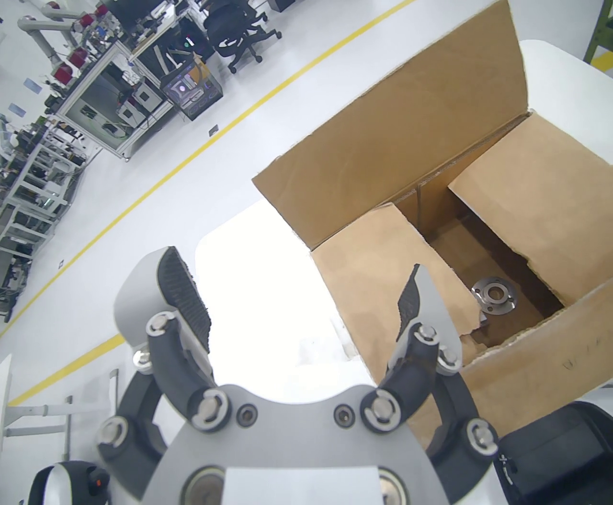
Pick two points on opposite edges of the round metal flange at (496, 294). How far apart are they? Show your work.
Actual size ≈ 5.5 cm
Edges: (487, 278), (506, 313)
Apparent size = √((506 - 487)² + (313 - 278)²) = 40 px
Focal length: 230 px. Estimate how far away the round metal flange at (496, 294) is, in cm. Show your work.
Depth = focal length · actual size / apparent size = 230 · 5.5 / 40 = 31.6 cm
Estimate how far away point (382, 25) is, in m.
1.613
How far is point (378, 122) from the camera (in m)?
0.232
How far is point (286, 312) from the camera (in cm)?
47.1
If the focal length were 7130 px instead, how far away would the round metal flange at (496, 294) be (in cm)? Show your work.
Depth = focal length · actual size / apparent size = 7130 · 5.5 / 40 = 980.4 cm
